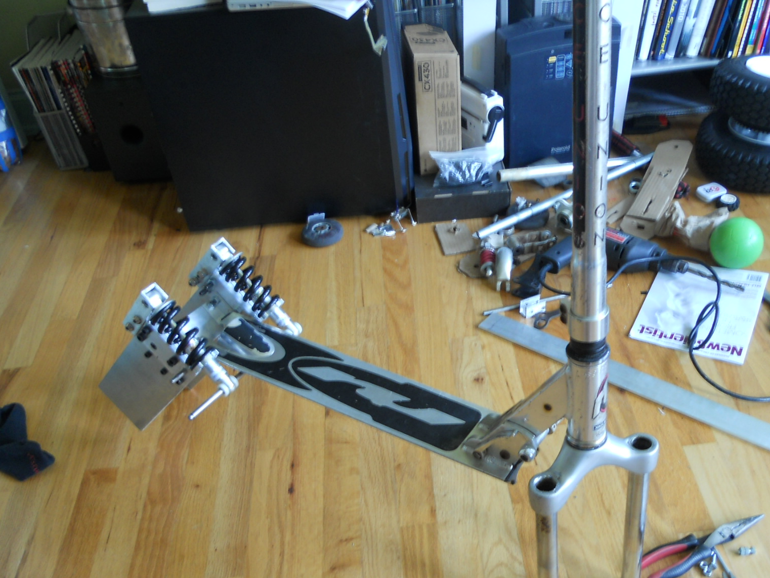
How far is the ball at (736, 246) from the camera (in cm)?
159.8
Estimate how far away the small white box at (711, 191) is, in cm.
182.2
